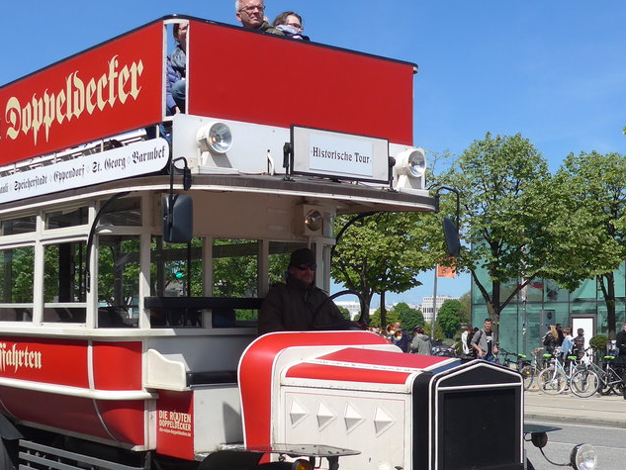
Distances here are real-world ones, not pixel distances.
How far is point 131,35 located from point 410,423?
3192 mm

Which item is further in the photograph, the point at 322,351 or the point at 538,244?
the point at 538,244

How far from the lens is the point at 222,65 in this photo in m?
6.48

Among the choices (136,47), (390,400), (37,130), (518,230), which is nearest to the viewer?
(390,400)

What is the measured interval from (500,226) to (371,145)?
1038 inches

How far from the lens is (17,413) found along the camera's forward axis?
8080mm

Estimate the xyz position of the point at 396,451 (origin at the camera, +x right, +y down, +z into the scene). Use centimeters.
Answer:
(45, 118, 543)

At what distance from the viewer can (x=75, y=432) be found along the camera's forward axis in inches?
289

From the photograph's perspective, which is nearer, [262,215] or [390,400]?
[390,400]

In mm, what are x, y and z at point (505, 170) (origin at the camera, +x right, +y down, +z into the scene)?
(6398, -2120, 33899)

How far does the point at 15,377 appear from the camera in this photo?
7.80 metres

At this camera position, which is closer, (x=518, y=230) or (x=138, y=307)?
(x=138, y=307)

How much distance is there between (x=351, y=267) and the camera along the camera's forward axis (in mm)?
36630

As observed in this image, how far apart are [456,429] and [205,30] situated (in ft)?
9.66

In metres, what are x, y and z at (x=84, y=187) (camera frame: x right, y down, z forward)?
(-1.57, -0.33, 6.86)

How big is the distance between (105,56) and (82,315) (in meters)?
1.81

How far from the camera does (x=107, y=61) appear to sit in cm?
694

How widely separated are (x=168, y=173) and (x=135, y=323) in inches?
46.9

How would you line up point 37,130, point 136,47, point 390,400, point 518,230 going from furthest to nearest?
point 518,230 → point 37,130 → point 136,47 → point 390,400

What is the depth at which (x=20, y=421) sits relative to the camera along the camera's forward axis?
8116 mm

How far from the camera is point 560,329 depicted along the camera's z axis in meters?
39.4

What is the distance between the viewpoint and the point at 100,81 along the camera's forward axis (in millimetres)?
7011

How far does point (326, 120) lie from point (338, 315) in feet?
4.50
